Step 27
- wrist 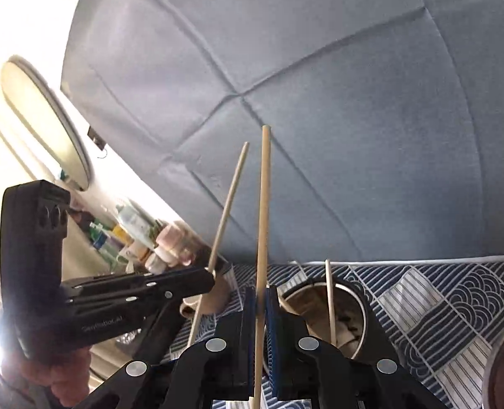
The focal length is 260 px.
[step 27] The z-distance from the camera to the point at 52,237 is 14.1 cm.
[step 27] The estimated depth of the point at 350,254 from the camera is 37.8 cm.
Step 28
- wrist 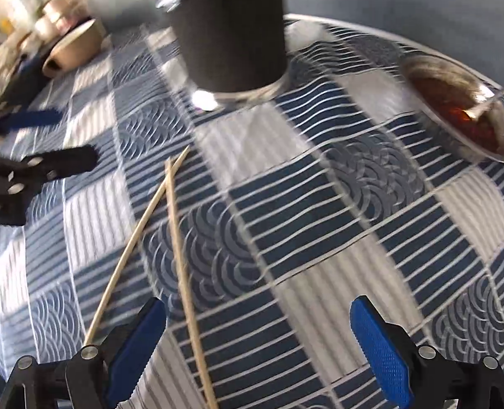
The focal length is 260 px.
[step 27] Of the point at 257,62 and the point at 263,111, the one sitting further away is the point at 263,111.
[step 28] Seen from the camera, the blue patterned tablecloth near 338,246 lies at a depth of 15.6 cm.
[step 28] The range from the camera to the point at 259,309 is 14.5 cm.
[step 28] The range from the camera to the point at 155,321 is 9.5 cm.
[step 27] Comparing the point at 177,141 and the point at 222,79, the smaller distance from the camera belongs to the point at 222,79.
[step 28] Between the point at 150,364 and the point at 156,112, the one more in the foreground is the point at 150,364.
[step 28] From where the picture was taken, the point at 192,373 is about 13.0 cm away.
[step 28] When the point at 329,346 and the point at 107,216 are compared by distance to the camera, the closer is the point at 329,346.
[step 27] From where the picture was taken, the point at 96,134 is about 49.4 cm away.
